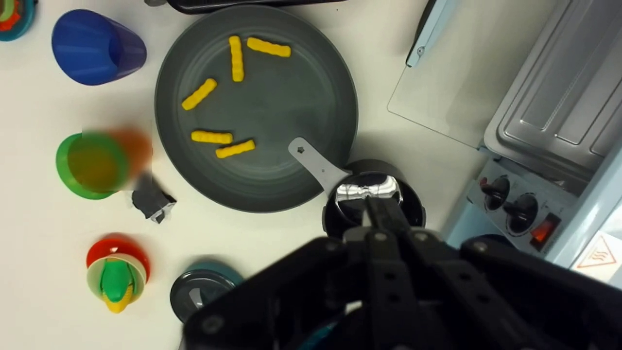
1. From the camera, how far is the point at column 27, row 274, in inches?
The depth is 22.8 in.
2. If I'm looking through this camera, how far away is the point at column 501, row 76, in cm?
About 43.7 cm from the camera.
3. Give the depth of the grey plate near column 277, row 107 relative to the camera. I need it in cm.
Maybe 46.2 cm.
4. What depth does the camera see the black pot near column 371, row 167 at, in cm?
The camera is 43.6 cm from the black pot near column 371, row 167.
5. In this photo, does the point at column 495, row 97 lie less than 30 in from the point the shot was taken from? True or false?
true
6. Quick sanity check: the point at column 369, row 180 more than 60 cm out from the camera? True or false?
false
